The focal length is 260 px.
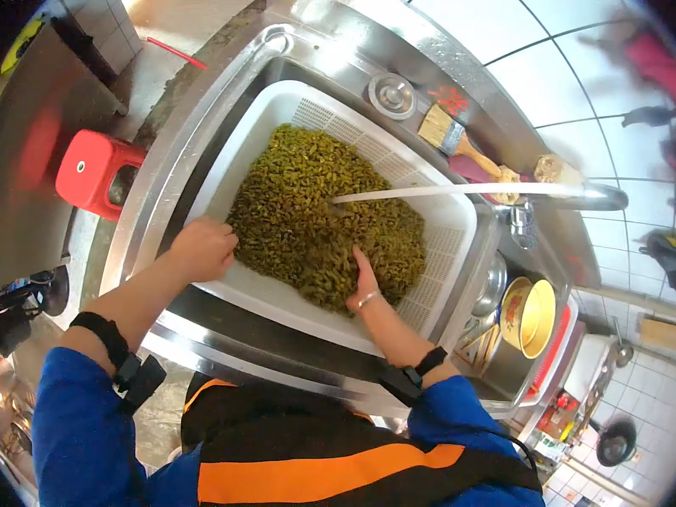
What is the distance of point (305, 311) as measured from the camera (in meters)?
0.450

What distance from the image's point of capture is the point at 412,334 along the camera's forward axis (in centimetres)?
38.8

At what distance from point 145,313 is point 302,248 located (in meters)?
0.316

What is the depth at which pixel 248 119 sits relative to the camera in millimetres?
337

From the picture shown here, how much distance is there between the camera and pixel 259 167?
1.440 ft

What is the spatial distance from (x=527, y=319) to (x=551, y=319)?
0.102 m

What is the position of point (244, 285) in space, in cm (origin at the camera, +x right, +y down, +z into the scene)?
(-16.1, 5.5, 42.3)

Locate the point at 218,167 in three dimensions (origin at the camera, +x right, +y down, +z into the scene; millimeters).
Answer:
(-172, -125, 331)

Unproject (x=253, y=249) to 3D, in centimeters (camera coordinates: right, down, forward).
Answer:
(-15.3, -0.9, 45.0)

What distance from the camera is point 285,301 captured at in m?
0.442

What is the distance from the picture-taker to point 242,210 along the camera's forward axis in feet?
1.456

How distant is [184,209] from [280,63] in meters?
0.267

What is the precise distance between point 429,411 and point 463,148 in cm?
42.0

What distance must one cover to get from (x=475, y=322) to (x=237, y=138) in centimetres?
82.8

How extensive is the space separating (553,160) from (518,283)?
0.525 m

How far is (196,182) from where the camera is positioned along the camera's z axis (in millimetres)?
314

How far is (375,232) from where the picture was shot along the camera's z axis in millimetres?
496

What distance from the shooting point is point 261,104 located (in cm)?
34.0
